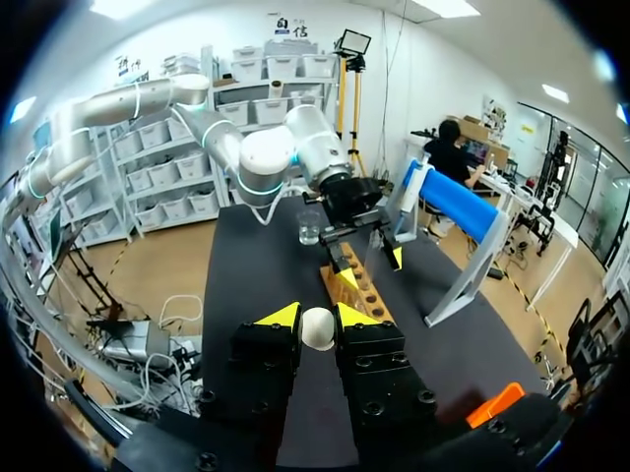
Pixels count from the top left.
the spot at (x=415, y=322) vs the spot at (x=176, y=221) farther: spot at (x=176, y=221)
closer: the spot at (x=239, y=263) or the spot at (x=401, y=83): spot at (x=239, y=263)
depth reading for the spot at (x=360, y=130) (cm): 241
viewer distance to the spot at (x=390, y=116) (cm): 239
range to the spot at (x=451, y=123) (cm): 125
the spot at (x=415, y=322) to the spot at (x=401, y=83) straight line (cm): 294
